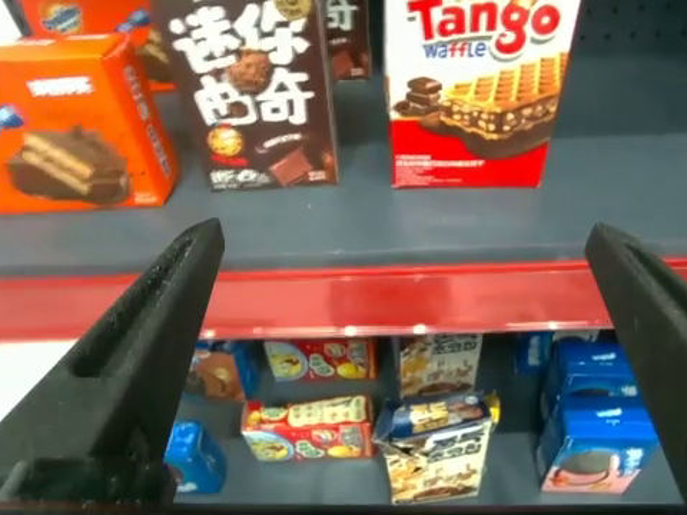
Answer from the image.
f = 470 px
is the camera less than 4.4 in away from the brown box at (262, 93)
no

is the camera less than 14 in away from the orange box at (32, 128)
yes

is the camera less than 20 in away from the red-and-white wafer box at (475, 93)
yes

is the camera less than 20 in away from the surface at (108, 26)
yes

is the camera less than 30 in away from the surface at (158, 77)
yes

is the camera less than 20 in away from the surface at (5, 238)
yes

